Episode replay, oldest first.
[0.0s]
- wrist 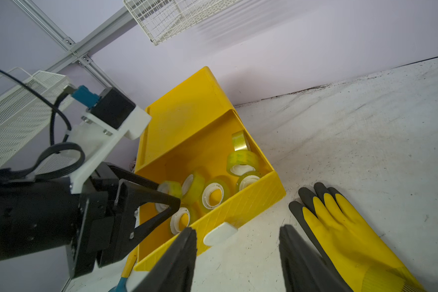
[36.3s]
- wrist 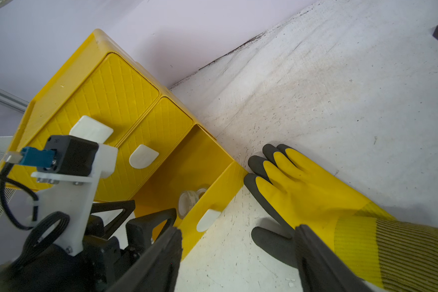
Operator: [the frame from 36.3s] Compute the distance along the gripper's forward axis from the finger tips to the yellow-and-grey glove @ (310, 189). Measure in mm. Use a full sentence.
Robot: The approach depth from the fingertips to the yellow-and-grey glove @ (310, 189) is about 108 millimeters.
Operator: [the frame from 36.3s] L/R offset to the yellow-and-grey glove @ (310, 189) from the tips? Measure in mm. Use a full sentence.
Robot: With respect to the gripper tips, the lateral displacement of the yellow-and-grey glove @ (310, 189) is 97 millimeters to the right.
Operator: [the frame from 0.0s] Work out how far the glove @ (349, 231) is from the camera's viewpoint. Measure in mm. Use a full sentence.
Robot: Relative to the camera, the glove @ (349, 231) sits at a depth of 269 millimeters.
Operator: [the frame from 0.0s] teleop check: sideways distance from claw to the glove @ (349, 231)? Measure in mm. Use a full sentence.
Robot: The left/right displacement of the glove @ (349, 231) relative to the tool tip is 180 millimeters to the right.
